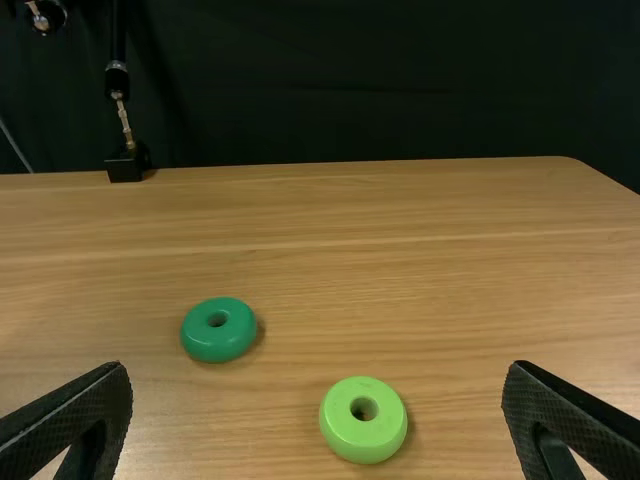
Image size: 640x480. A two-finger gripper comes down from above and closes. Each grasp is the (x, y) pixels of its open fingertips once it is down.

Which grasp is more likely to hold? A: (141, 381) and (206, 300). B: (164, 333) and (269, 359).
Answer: B

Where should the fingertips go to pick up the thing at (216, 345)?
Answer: [[168, 348], [269, 323]]

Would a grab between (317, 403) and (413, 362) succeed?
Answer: No

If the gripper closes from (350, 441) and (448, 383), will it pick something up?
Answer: No

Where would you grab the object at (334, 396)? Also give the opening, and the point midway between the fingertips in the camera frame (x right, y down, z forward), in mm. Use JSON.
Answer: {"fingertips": [[303, 417], [422, 437]], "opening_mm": 74, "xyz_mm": [30, 115, 240]}

